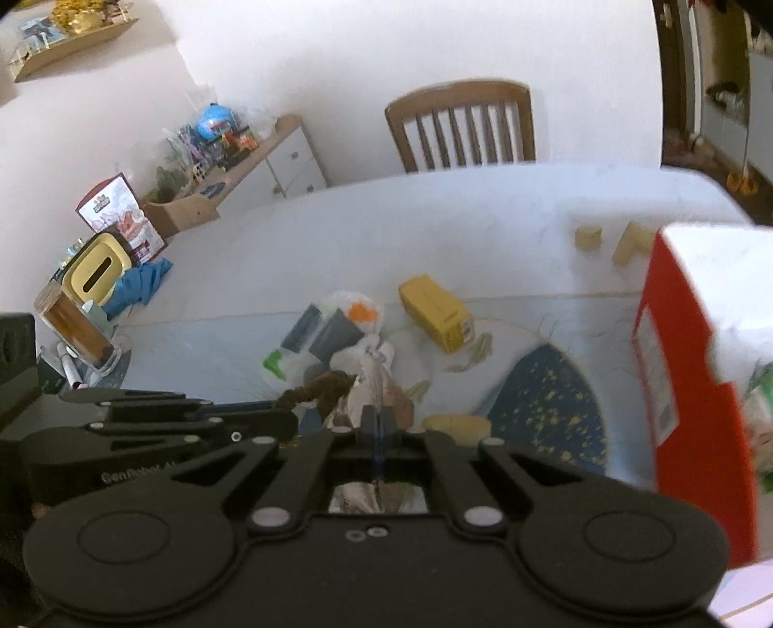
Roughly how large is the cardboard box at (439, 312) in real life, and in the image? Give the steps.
Physical span ≈ 7.9 cm
Endpoints: (409, 280), (467, 342)
Span in the image = √((467 − 409)² + (342 − 280)²) = 85 px
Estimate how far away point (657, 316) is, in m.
0.20
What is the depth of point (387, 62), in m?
0.92
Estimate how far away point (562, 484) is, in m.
0.07
